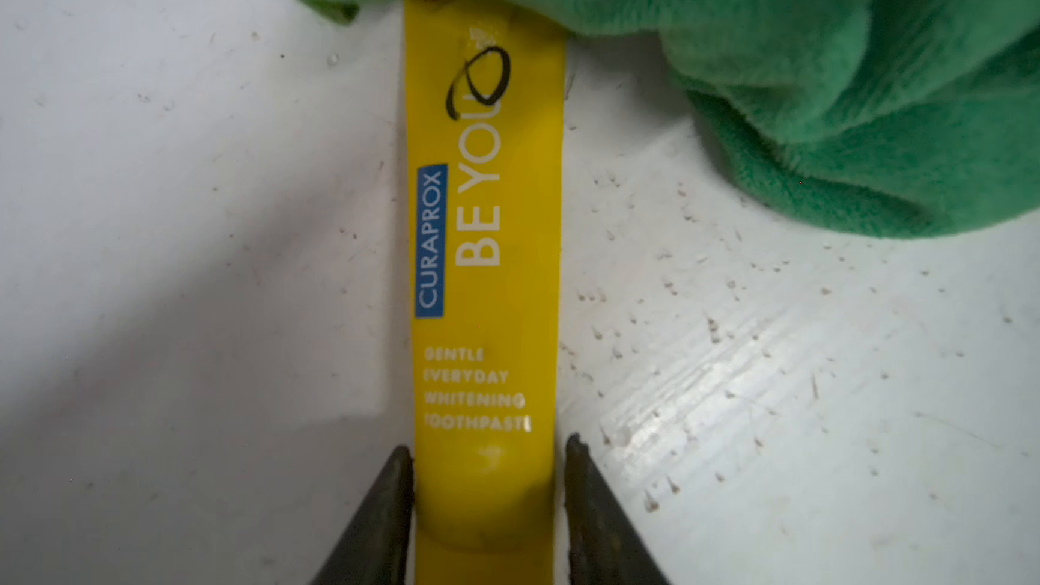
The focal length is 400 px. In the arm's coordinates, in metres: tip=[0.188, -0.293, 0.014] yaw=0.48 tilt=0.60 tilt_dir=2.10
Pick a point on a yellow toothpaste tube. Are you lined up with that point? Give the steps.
Yellow toothpaste tube: pixel (482, 50)
Going straight down, the gripper lands at: (483, 461)
Offset right in the image ~ 0.001 m
Offset up in the image ~ 0.089 m
Image right, in the arm's axes = (cos(yaw), sin(yaw)) = (cos(0.48), sin(0.48)) = (0.887, 0.462)
Image up, in the arm's axes = (-sin(yaw), cos(yaw)) = (-0.462, 0.887)
Move = offset right * image right + offset up * image up = 0.001 * (0.887, 0.462) + 0.089 * (-0.462, 0.887) = (-0.040, 0.079) m
Goal = tip + move = (0.188, -0.293) + (-0.040, 0.079) = (0.148, -0.214) m
Length of the move = sqrt((-0.040)**2 + 0.079**2) = 0.089 m
Lined up (within 0.02 m)? 0.089 >= 0.02, so no
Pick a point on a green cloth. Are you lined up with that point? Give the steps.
Green cloth: pixel (851, 7)
Going straight down, the gripper lands at: (483, 461)
Offset right in the image ~ 0.053 m
Offset up in the image ~ 0.073 m
Image right, in the arm's axes = (cos(yaw), sin(yaw)) = (cos(0.48), sin(0.48)) = (0.887, 0.462)
Image up, in the arm's axes = (-sin(yaw), cos(yaw)) = (-0.462, 0.887)
Move = offset right * image right + offset up * image up = 0.053 * (0.887, 0.462) + 0.073 * (-0.462, 0.887) = (0.013, 0.089) m
Goal = tip + move = (0.188, -0.293) + (0.013, 0.089) = (0.201, -0.204) m
Length of the move = sqrt(0.013**2 + 0.089**2) = 0.090 m
Lined up (within 0.02 m)? 0.090 >= 0.02, so no
